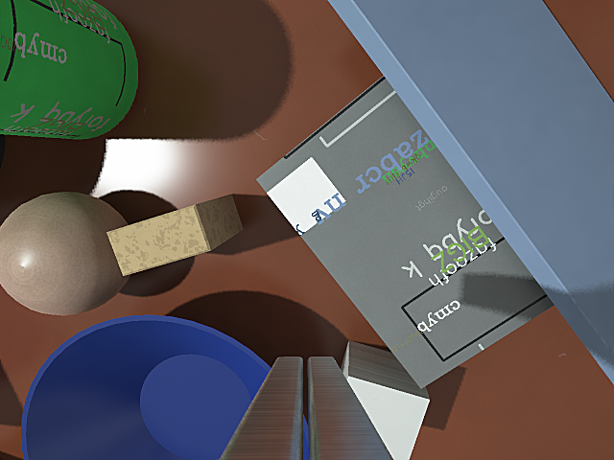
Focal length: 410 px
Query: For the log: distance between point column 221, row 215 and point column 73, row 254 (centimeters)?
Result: ~6.1 centimetres
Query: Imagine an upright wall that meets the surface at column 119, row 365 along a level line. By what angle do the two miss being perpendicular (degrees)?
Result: ~48°
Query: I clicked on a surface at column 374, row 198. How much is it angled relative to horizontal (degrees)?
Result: ~0°
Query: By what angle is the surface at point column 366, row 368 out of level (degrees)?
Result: ~90°
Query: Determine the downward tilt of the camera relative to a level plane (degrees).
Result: ~78°
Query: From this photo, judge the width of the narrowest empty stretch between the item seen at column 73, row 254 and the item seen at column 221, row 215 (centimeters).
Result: ~0.7 centimetres
